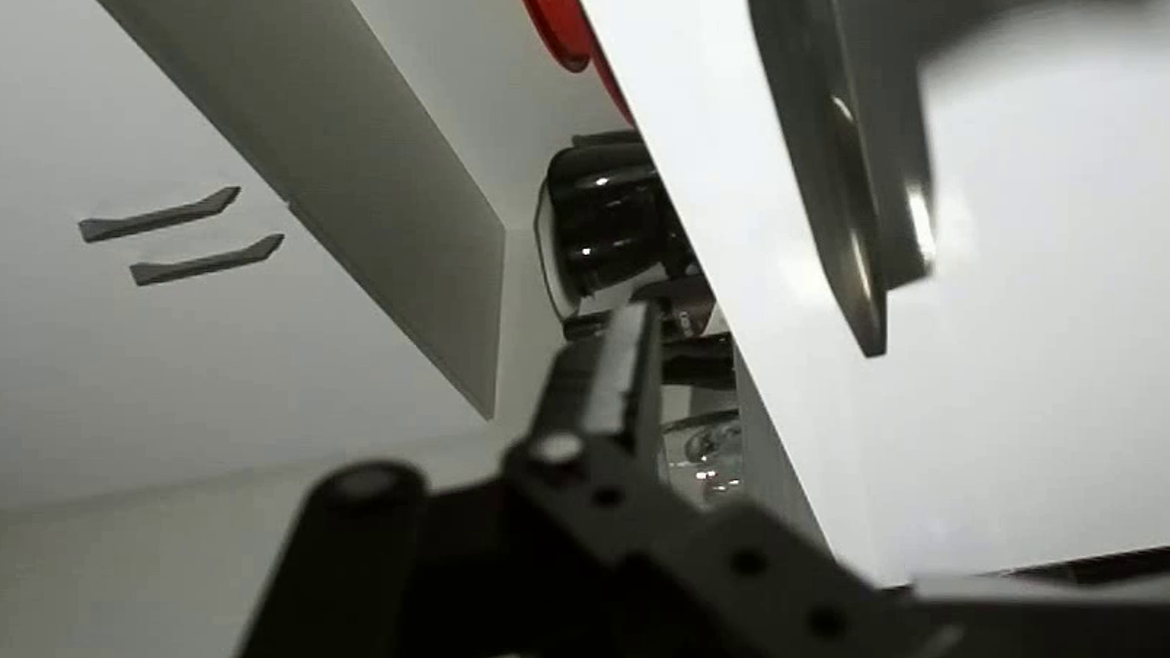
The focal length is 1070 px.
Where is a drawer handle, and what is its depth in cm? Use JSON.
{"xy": [150, 272], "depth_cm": 109.2}
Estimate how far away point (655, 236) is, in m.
1.359
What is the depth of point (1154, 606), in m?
0.096
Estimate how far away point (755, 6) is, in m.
0.192
